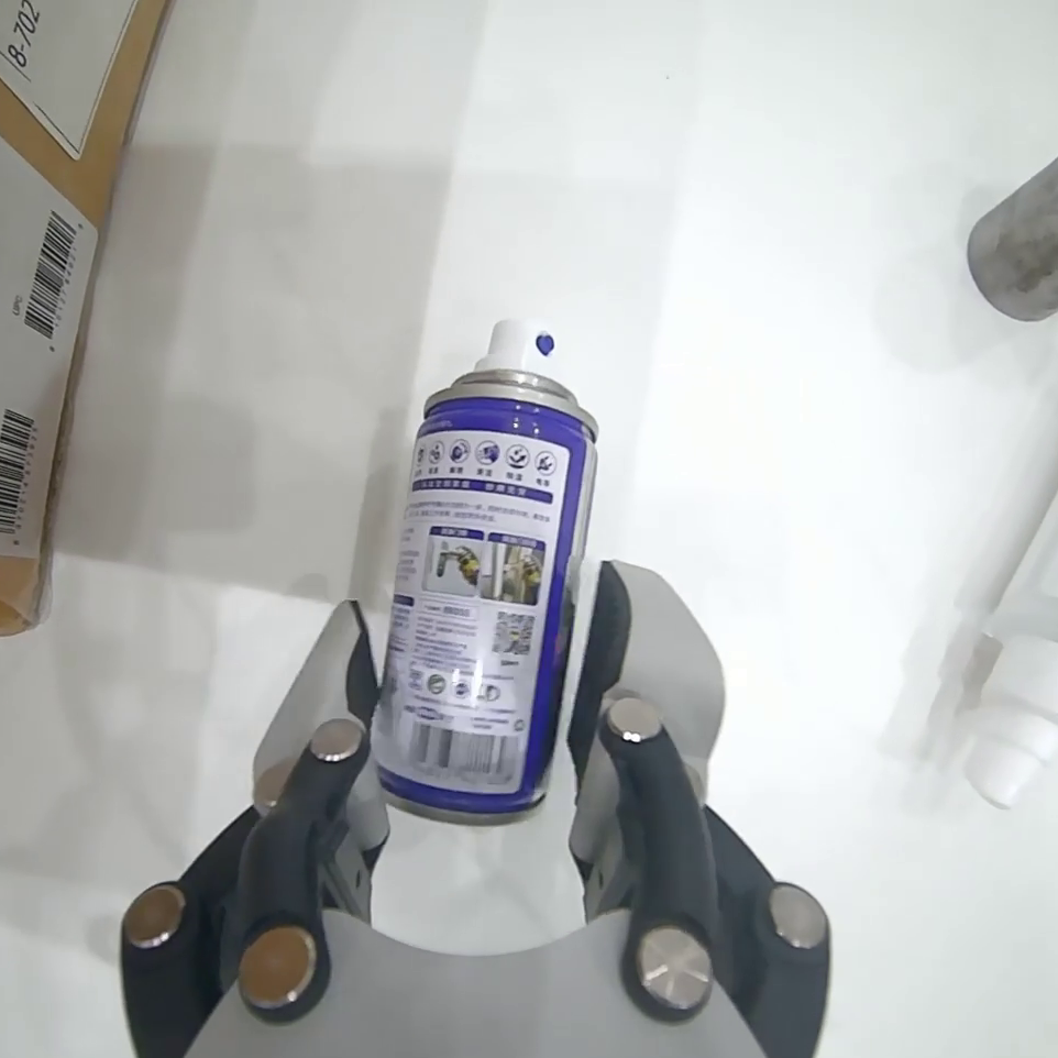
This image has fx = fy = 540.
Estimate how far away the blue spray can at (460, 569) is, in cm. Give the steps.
True size ≈ 3.8 cm
Edges: (397, 560), (576, 586)
Apparent size = √((576 - 397)² + (586 - 560)²) = 181 px
Depth = focal length × true size / apparent size = 540 × 3.8 / 181 = 11.3 cm
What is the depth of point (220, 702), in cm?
16.0
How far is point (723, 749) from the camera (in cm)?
16.0
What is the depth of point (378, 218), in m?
0.16
